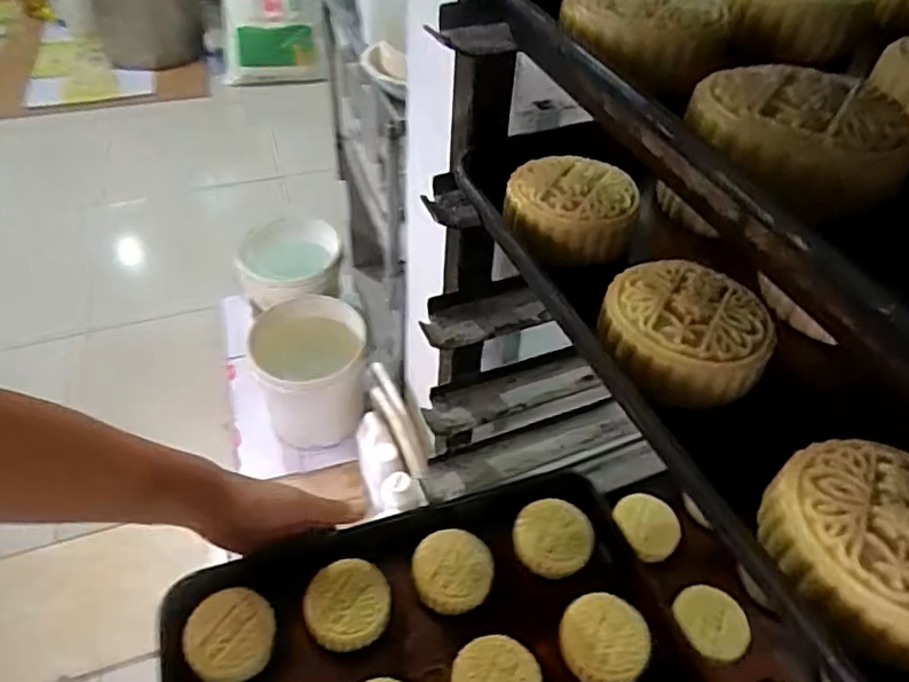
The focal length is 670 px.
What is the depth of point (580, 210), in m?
0.33
